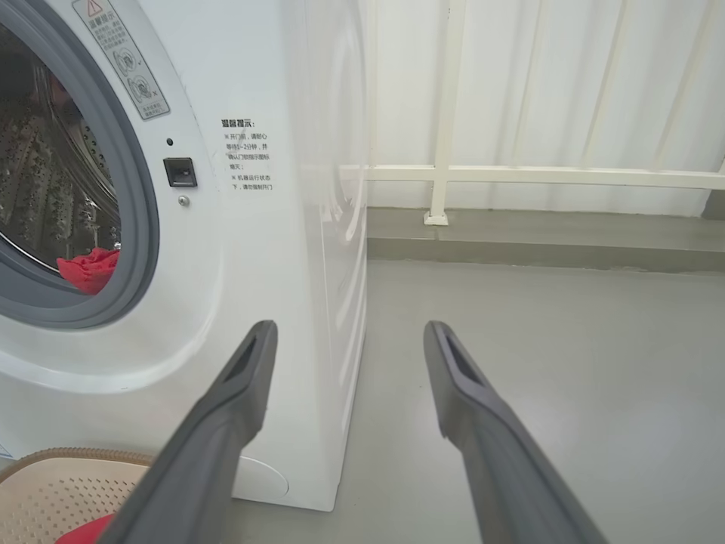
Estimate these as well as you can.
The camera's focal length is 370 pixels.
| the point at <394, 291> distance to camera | 1034 millimeters |
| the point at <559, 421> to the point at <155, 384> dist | 652 millimeters |
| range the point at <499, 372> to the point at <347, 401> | 358 millimeters |
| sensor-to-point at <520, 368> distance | 769 millimeters |
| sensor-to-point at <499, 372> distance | 757 millimeters |
